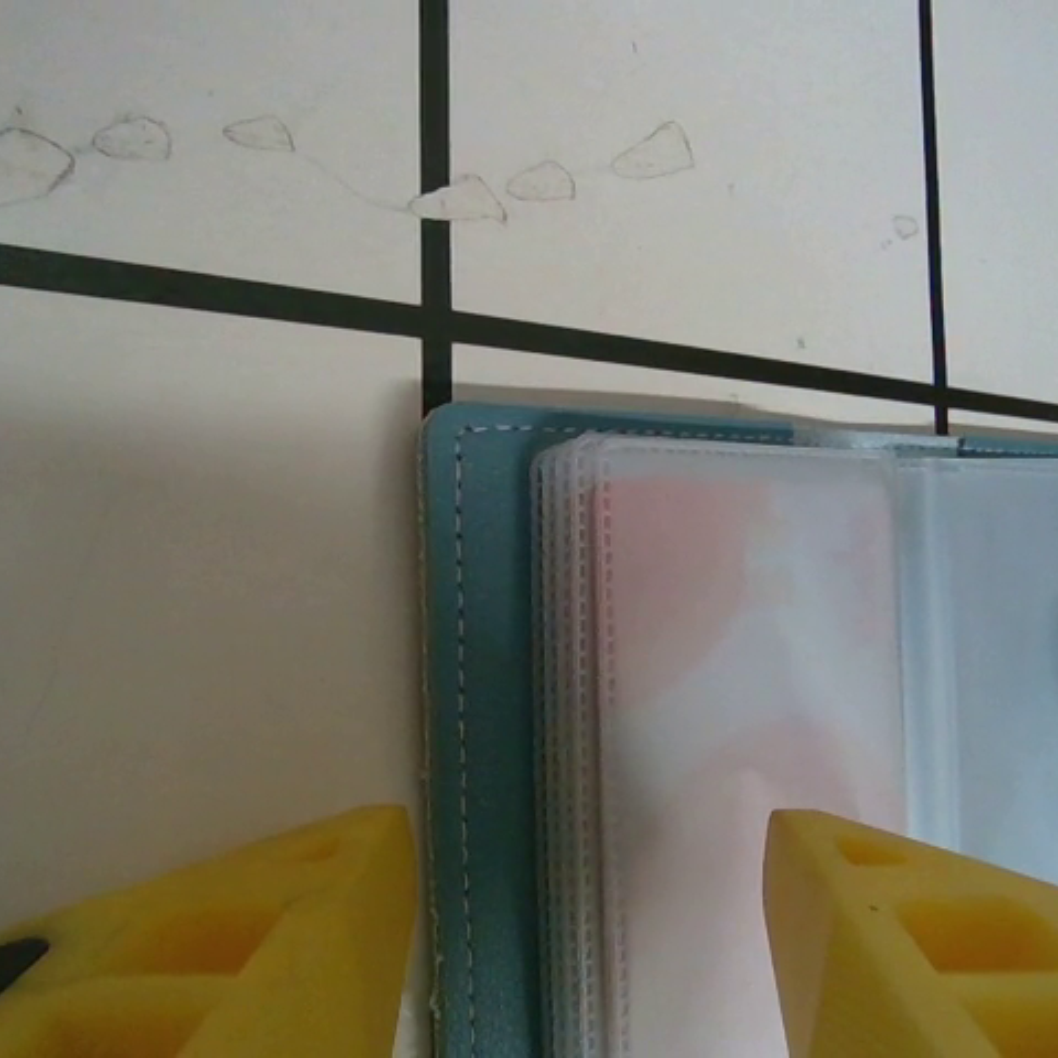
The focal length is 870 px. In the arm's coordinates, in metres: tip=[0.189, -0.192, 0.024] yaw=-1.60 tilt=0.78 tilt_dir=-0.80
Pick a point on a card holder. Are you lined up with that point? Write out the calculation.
Card holder: at (479, 728)
Going straight down, the gripper lands at: (555, 838)
Gap right in the picture ≈ -0.006 m
Gap up in the picture ≈ 0.013 m
Picture right, in the arm's axes = (cos(yaw), sin(yaw)) = (cos(-1.60), sin(-1.60)) = (-0.029, -1.000)
Picture up, in the arm's axes = (-sin(yaw), cos(yaw)) = (1.000, -0.029)
Move = gap right × picture right + gap up × picture up = -0.006 × (-0.029, -1.000) + 0.013 × (1.000, -0.029) = (0.013, 0.006) m
Goal = tip + move = (0.189, -0.192) + (0.013, 0.006) = (0.202, -0.186) m
Length of the move = √(0.013² + 0.006²) = 0.014 m
Lined up (within 0.02 m)? 0.014 < 0.02, so yes
